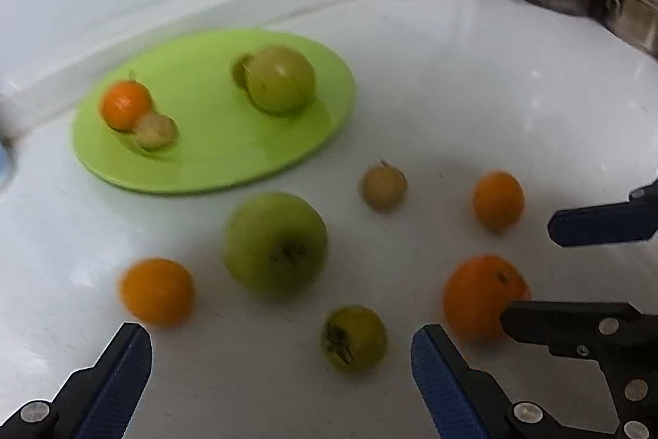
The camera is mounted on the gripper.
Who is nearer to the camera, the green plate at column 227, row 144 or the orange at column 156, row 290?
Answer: the orange
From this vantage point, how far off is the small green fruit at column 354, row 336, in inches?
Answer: 6.4 inches
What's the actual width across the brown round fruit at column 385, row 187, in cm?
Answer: 2.6 centimeters
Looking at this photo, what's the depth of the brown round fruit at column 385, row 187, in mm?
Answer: 225 millimeters
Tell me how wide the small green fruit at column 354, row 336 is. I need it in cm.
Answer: 2.7 centimeters
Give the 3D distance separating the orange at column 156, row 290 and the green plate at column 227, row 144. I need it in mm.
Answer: 132 millimeters
